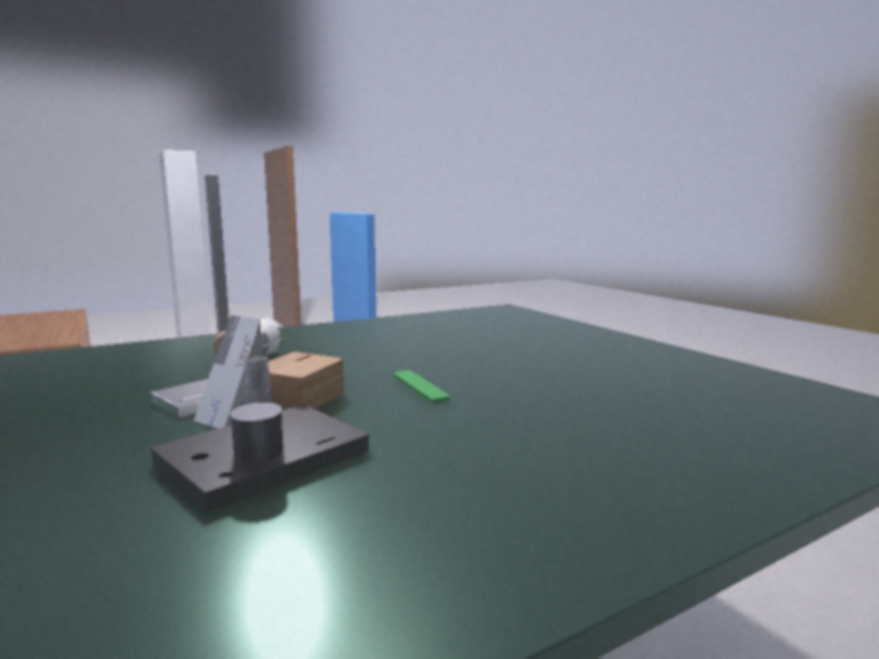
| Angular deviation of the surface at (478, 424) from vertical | 90 degrees |
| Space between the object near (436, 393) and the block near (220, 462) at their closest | 16.1 centimetres |
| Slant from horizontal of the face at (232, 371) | 62 degrees |
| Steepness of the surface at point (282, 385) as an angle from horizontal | 89 degrees |
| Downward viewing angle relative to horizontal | 13 degrees |
